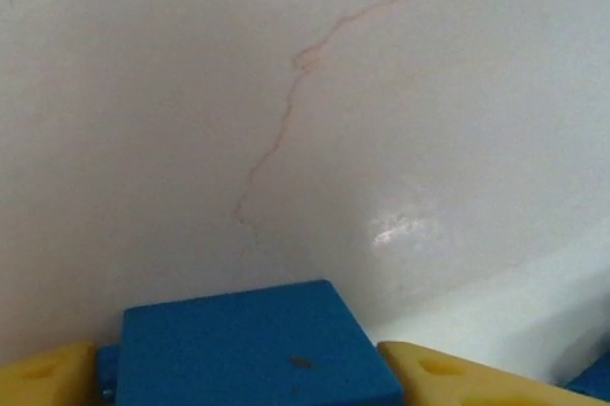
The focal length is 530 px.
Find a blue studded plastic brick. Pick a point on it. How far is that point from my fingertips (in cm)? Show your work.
Where the fingertips would meet: pixel (237, 369), depth ≈ 9.4 cm
Blue studded plastic brick: pixel (259, 391), depth ≈ 7.1 cm
Forward = object depth - fingertip depth = 7.1 - 9.4 = -2.3 cm
Right of the fingertips ≈ 0.3 cm
Down from the fingertips ≈ -0.5 cm
Straight-line distance = sqrt(forward^2 + right^2 + down^2) = sqrt((-2.3)^2 + 0.3^2 + (-0.5)^2) = 2.4 cm
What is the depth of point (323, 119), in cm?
9.0
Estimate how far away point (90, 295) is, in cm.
9.3
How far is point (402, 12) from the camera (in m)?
0.087
